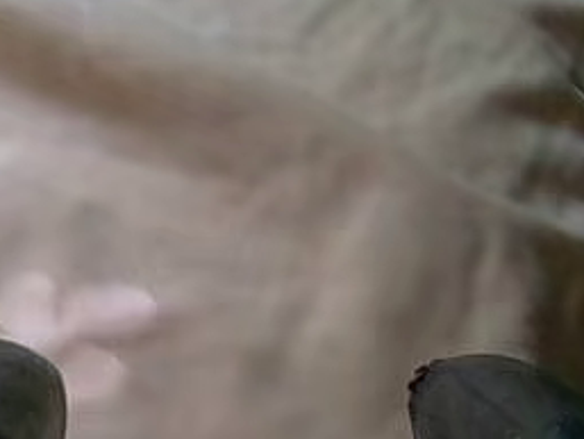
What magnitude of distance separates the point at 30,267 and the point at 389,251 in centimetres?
7.2

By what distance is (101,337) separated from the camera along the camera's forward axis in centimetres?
17.0

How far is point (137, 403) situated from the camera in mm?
161

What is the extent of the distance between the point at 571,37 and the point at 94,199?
0.12m

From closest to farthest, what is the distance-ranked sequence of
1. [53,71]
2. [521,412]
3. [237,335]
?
[521,412]
[237,335]
[53,71]

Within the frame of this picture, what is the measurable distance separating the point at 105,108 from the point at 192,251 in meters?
0.04

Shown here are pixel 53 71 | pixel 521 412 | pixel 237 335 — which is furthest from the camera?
pixel 53 71

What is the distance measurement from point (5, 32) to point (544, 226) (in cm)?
13.3

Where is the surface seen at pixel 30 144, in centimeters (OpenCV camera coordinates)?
(-5.8, -1.6, 20.2)

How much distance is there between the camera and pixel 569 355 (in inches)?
7.10

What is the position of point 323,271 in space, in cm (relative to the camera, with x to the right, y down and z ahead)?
(0.6, 1.1, 18.2)

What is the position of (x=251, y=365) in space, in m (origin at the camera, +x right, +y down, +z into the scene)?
(-0.008, 0.027, 0.168)

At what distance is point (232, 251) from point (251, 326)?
0.059ft

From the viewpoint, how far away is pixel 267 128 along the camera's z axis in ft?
0.67

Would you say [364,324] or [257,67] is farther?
[257,67]

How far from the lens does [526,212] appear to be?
197mm

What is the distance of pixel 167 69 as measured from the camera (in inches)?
8.48

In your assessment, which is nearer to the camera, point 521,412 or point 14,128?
point 521,412

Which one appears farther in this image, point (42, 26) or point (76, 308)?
point (42, 26)

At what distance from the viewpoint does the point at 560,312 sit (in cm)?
18.5

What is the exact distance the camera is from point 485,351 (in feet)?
0.57

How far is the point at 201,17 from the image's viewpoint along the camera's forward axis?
0.750 feet

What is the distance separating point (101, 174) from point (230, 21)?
0.06 metres
